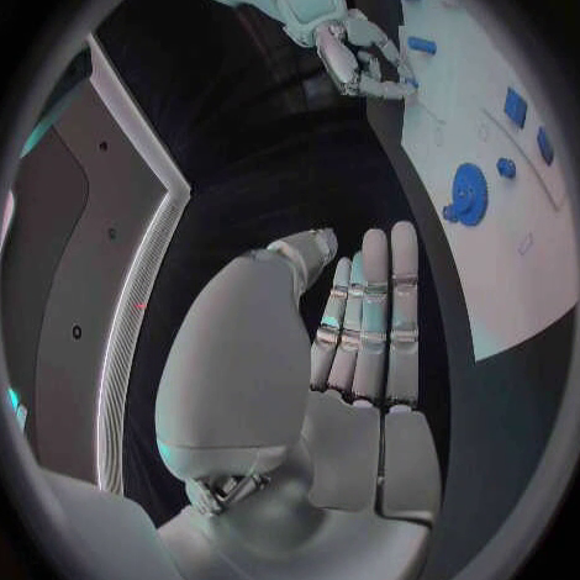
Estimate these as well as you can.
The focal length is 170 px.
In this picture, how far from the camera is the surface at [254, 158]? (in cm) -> 105.9
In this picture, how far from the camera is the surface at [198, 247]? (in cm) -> 101.3
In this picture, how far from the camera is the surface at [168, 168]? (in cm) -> 118.5
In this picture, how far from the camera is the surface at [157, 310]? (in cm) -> 104.3
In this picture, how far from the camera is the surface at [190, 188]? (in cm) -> 138.2
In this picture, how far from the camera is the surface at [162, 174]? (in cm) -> 115.1
